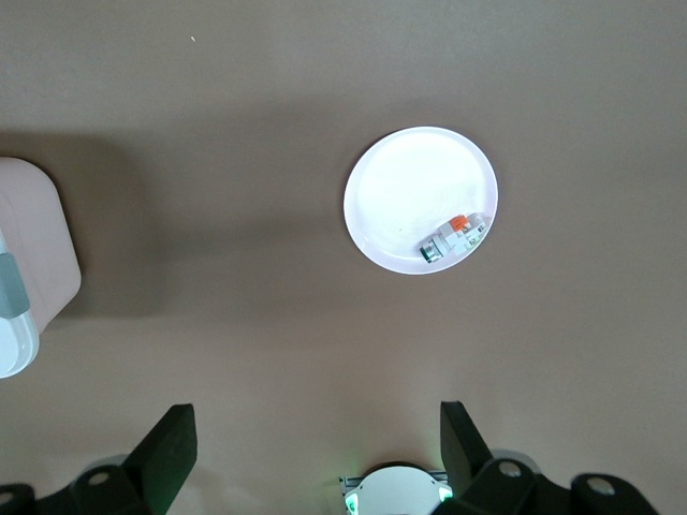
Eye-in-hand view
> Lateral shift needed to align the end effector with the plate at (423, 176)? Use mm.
Something like 107 mm right.
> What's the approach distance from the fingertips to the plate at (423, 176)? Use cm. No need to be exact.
Around 35 cm forward.
